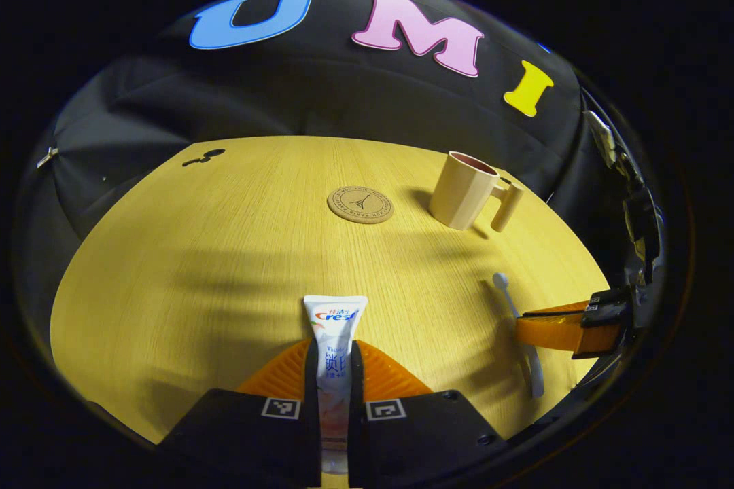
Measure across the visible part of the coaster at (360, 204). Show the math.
Real size ~ 8.9 cm
Edges: (328, 198), (392, 211)
Size in pixels = sqrt((392 - 328)**2 + (211 - 198)**2) = 65 px
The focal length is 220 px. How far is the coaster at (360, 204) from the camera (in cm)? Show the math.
Distance from the camera = focal length * real size / size in pixels = 220 * 8.9 / 65 = 30.1 cm
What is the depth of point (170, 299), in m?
0.151
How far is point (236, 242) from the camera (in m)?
0.213
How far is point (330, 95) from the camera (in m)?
0.399
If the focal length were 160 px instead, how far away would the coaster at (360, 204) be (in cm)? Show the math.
Distance from the camera = focal length * real size / size in pixels = 160 * 8.9 / 65 = 21.9 cm
